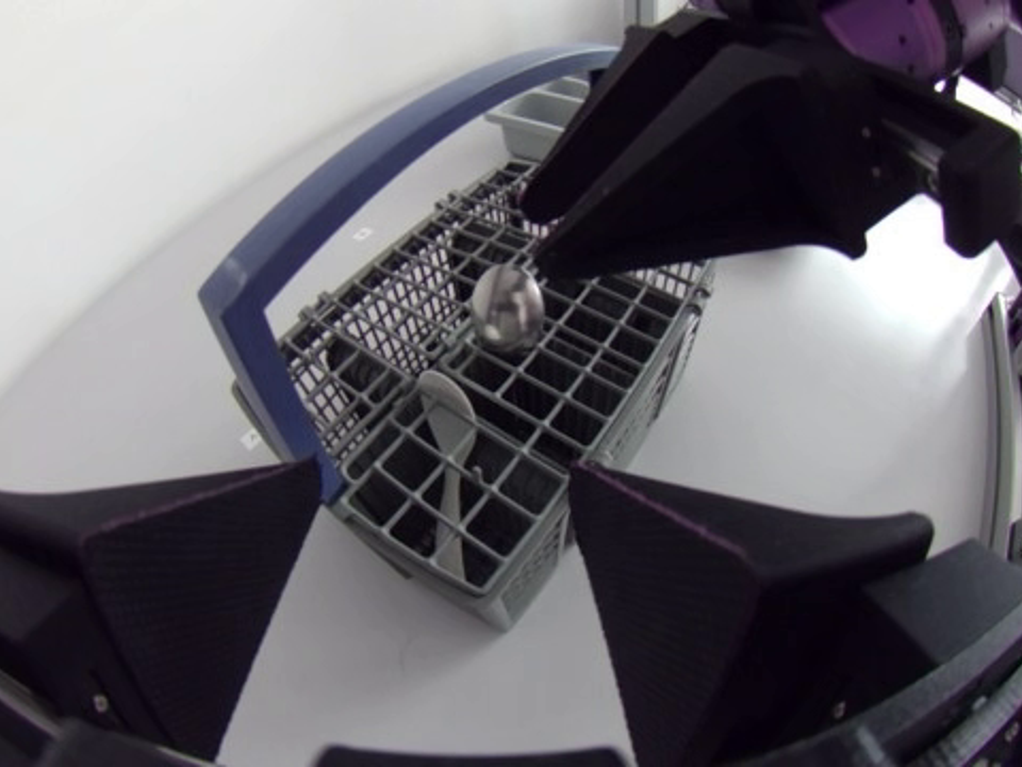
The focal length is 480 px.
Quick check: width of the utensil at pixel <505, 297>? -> 0.028 m
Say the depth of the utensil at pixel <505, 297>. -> 0.180 m
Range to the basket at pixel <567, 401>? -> 0.173 m
